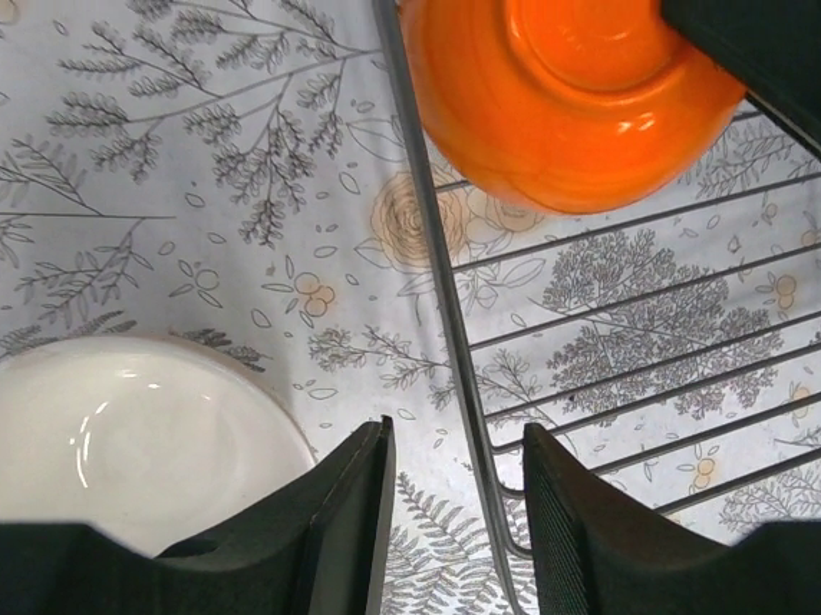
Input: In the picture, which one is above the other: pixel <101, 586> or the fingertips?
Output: the fingertips
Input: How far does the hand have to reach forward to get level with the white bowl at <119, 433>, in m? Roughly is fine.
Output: approximately 0.05 m
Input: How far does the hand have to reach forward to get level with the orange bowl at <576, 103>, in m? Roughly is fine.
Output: approximately 0.07 m
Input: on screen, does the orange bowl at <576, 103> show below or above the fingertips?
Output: above
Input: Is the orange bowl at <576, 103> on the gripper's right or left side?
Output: right
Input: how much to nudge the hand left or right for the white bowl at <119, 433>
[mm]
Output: 131 mm left
